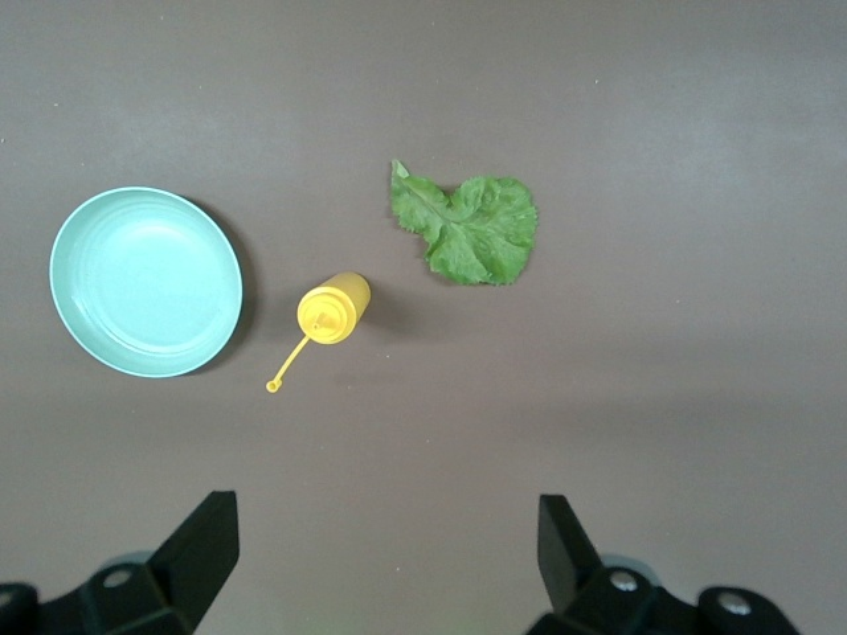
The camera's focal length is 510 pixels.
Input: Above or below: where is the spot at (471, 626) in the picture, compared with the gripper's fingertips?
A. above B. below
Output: B. below
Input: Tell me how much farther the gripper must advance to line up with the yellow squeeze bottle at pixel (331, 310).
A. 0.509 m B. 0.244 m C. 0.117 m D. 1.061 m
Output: B. 0.244 m
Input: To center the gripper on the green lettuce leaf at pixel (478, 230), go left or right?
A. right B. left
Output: A. right
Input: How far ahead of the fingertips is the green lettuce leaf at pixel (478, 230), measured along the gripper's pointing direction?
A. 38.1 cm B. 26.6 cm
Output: A. 38.1 cm
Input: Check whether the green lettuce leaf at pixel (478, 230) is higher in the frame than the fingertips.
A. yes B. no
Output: A. yes
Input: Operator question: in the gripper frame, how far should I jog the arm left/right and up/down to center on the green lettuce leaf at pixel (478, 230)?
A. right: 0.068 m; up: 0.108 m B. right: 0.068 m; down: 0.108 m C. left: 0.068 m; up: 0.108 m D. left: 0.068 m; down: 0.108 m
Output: A. right: 0.068 m; up: 0.108 m
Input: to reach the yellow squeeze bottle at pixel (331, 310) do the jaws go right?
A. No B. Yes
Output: A. No
